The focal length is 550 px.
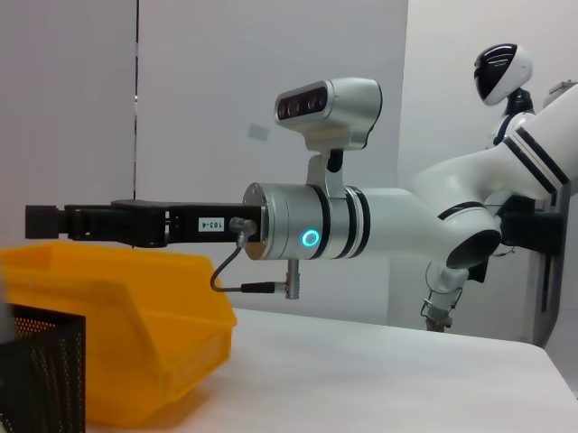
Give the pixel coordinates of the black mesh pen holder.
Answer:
(41,370)

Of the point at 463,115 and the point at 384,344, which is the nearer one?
the point at 384,344

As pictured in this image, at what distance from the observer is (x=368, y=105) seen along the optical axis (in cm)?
44.1

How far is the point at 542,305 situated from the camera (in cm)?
188.2

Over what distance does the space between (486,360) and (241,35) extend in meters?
0.56

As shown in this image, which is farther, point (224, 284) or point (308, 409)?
point (224, 284)

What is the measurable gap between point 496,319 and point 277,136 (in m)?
1.91

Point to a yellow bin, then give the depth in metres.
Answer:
(118, 316), 0.415 metres

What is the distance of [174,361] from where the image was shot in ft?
1.38

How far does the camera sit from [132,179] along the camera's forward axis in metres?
0.86

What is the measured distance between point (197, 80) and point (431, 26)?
1919 mm

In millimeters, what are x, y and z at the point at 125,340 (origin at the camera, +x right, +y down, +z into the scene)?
(-119, 92, 417)

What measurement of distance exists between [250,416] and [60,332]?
20.0cm

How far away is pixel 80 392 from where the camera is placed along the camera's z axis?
1.160 ft

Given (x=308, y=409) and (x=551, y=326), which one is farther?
(x=551, y=326)

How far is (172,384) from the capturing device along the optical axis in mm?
420

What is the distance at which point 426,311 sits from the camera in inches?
78.89

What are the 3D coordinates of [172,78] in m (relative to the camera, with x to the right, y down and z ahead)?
(-0.169, -0.215, 0.843)

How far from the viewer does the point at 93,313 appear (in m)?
0.42
